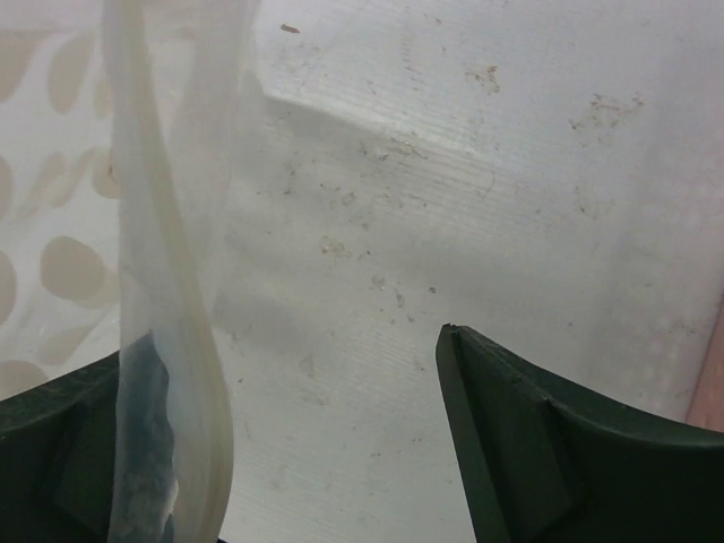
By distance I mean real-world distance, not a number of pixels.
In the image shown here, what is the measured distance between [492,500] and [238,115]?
0.910 feet

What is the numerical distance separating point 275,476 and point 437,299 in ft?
0.543

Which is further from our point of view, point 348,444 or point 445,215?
point 348,444

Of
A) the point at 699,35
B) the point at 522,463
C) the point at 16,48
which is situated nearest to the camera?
the point at 522,463

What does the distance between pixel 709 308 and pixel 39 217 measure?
437 mm

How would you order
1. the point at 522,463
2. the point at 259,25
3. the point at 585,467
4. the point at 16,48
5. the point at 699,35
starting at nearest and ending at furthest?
the point at 585,467 → the point at 522,463 → the point at 699,35 → the point at 259,25 → the point at 16,48

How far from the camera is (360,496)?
326mm

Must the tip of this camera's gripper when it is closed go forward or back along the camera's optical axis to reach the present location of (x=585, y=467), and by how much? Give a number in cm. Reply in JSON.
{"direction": "back", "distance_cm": 7.8}

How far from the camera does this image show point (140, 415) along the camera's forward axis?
0.337ft

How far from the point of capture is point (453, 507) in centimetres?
31.7

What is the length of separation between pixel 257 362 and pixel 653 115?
0.911 feet

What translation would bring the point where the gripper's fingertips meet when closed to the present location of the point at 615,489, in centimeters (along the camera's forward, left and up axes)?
(-8.5, -4.6, -1.0)

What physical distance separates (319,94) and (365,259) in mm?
107

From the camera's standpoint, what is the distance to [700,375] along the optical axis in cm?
28.4

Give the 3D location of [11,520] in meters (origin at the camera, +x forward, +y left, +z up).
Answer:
(0.060, 0.046, -0.033)

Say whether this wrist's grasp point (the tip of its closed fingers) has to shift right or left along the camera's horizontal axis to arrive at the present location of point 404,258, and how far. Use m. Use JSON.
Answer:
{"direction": "right", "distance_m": 0.039}

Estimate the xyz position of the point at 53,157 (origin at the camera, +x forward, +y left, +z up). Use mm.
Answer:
(336, 222, 82)

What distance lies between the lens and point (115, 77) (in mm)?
322

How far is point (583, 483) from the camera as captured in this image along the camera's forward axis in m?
0.072

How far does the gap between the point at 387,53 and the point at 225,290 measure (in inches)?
7.16

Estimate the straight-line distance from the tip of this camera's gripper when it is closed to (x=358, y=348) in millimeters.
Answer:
171

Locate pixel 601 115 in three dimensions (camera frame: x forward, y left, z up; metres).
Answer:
(0.283, -0.133, 0.087)

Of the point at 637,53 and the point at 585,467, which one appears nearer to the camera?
the point at 585,467

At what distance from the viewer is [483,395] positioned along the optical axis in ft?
0.370

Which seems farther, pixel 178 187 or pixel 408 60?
pixel 178 187

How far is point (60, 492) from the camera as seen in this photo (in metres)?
0.070

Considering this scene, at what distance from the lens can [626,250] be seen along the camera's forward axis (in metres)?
0.288
